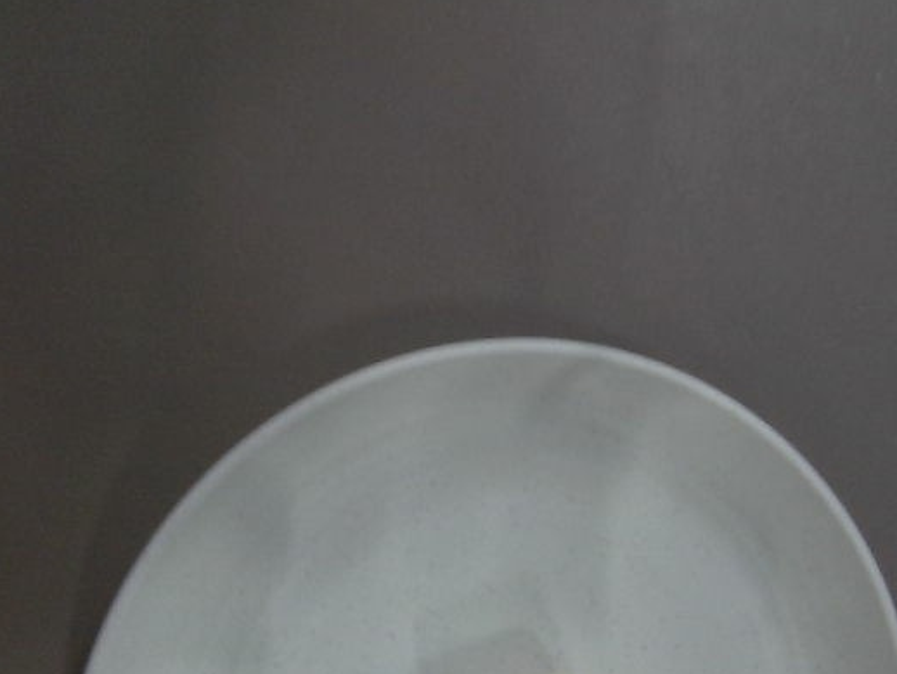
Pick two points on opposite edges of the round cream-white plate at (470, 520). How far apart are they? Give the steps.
Physical size ≈ 19.9 cm
Edge pixels: (135, 566), (875, 566)
Size in the image = 875 - 135 = 740 px
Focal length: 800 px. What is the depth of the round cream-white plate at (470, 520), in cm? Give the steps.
Distance from the camera = focal length · physical size / size in the image = 800 · 19.9 / 740 = 21.5 cm
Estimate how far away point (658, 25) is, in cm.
25.5
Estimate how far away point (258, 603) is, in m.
0.213
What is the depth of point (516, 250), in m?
0.241
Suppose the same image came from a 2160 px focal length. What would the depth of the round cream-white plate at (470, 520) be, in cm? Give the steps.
Distance from the camera = focal length · physical size / size in the image = 2160 · 19.9 / 740 = 58.1 cm
